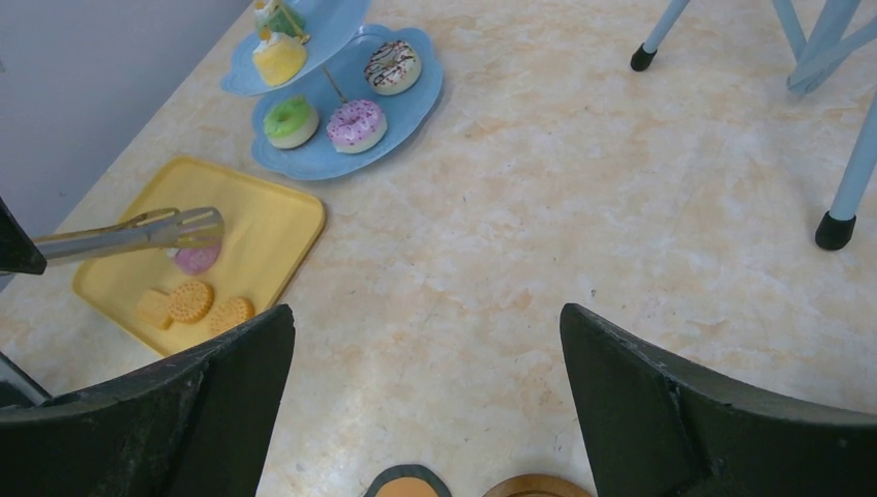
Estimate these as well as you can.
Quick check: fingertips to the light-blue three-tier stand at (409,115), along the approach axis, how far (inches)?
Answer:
15 inches.
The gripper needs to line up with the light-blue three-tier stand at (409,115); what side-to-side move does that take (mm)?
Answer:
29 millimeters to the left, more or less.
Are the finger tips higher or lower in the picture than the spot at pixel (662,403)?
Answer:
In the picture, the finger tips appear higher than the spot at pixel (662,403).
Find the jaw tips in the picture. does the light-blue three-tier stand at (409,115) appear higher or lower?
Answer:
In the picture, the light-blue three-tier stand at (409,115) appears higher than the jaw tips.
